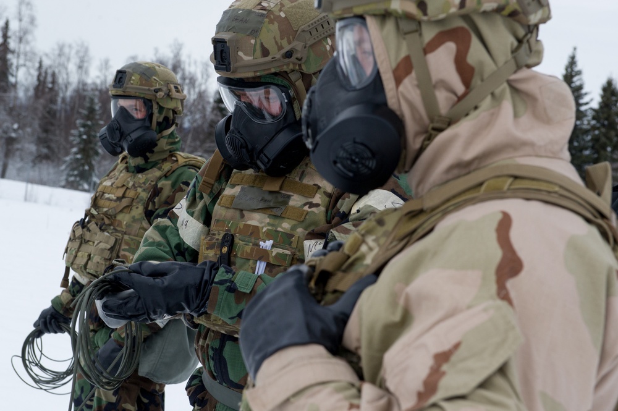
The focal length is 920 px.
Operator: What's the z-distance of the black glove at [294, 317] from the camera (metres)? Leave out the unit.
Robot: 1.14
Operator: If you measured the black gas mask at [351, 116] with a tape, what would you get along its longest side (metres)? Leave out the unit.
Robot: 0.24
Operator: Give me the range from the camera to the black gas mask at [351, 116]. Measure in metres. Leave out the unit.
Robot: 1.23
